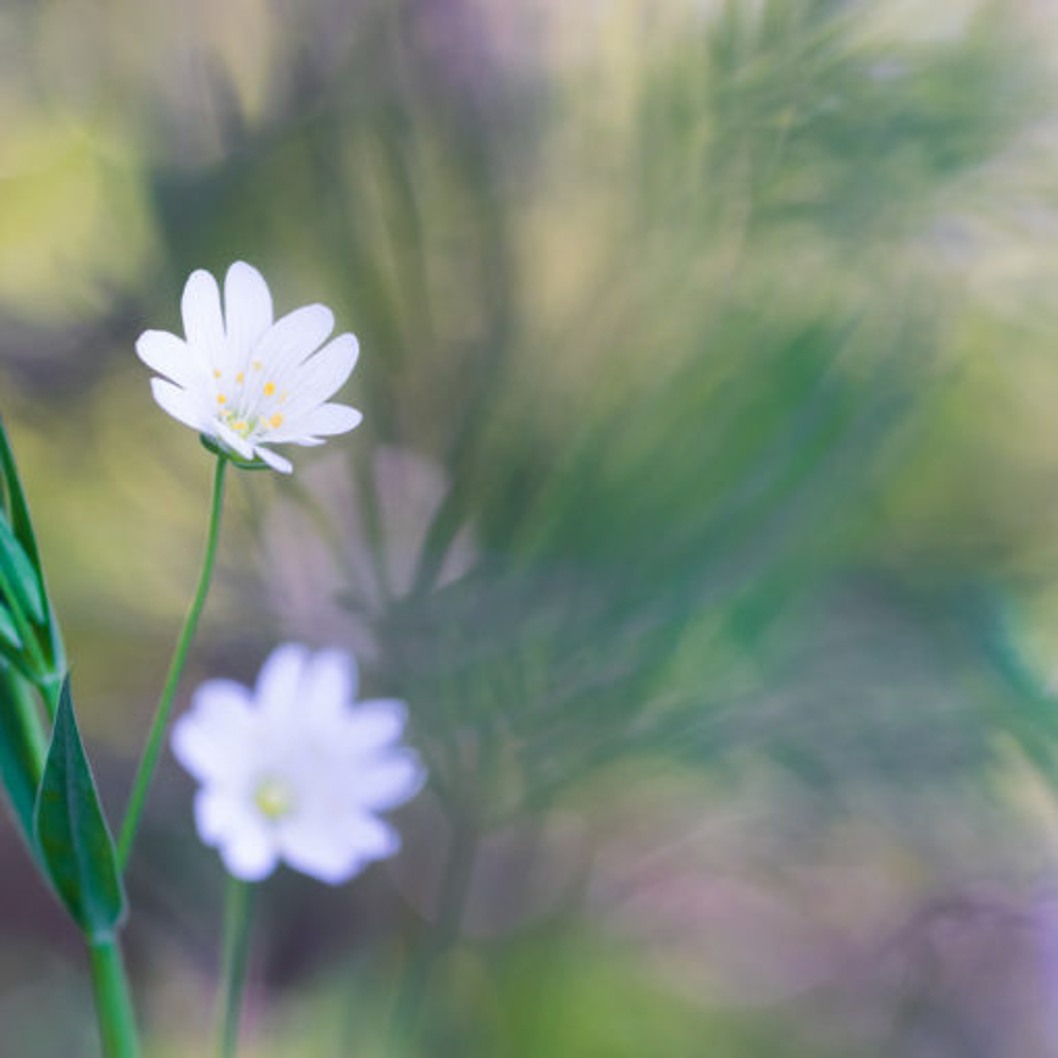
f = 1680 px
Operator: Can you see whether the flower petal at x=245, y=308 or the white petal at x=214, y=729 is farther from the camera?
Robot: white petal
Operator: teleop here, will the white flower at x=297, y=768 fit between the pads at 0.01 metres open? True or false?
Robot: false
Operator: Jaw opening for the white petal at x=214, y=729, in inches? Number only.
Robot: 0.3
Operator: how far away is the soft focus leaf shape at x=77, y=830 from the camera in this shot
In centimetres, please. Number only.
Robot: 13.9
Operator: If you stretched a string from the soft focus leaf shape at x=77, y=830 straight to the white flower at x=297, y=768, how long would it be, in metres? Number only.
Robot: 0.042
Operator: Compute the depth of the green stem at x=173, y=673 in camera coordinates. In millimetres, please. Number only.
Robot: 133
